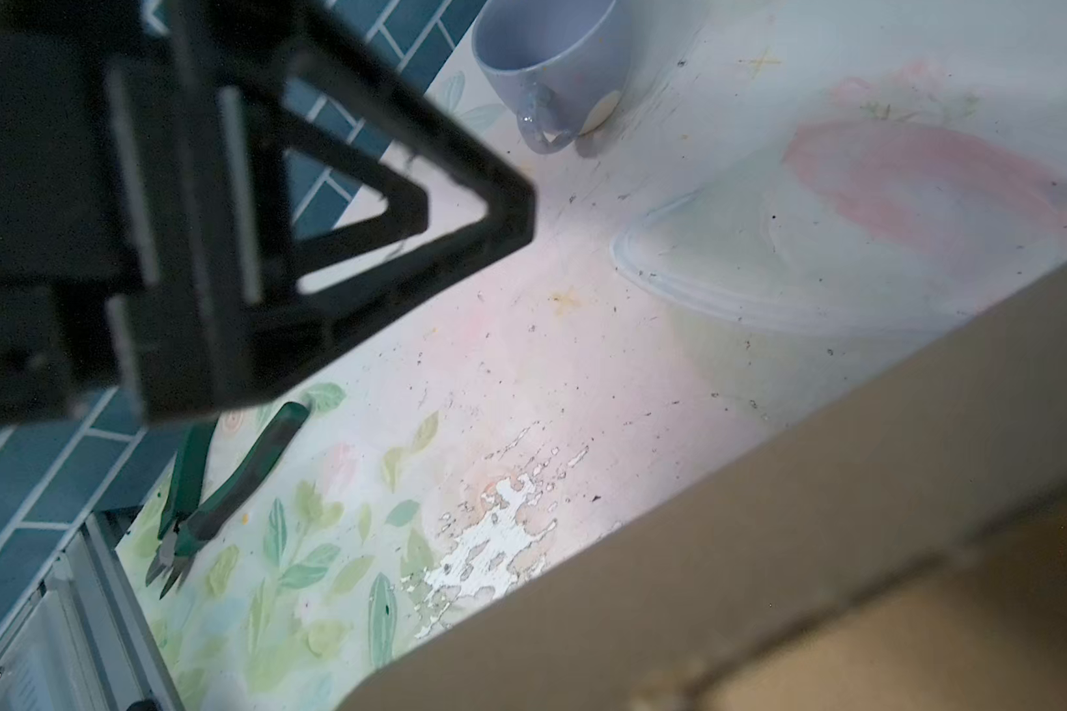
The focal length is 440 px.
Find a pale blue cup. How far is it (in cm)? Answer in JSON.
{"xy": [553, 31], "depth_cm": 36.3}
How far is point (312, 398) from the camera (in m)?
0.38
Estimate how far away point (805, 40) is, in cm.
32.0
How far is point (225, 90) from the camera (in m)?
0.07
